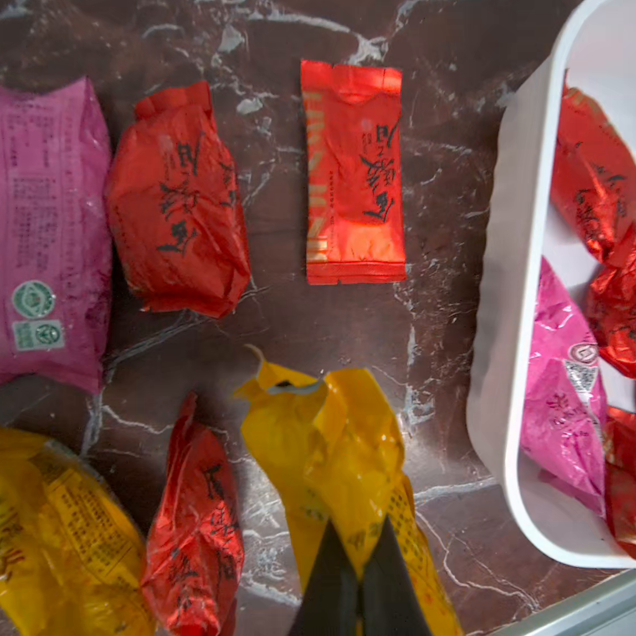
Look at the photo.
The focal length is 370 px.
the red sachet at (352, 97) - width: 48 millimetres
the red sachet at (352, 97) camera depth: 196 millimetres
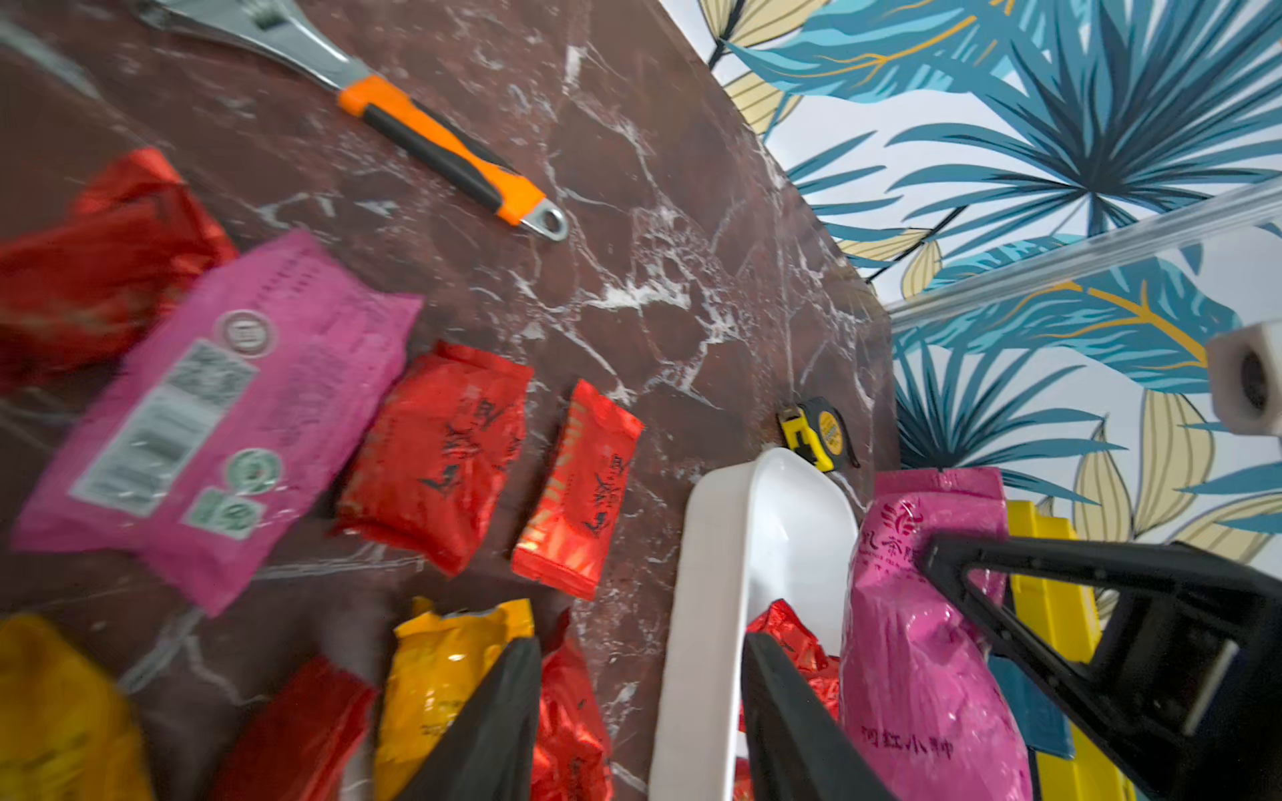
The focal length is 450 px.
the yellow tape measure camera depth: 422 millimetres
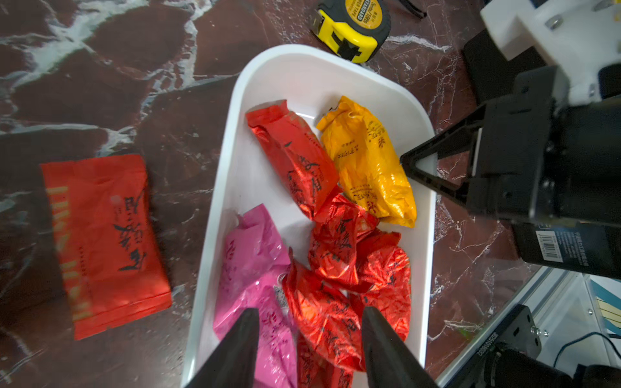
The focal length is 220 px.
the red sachet at (115, 282) camera depth: 144 millimetres
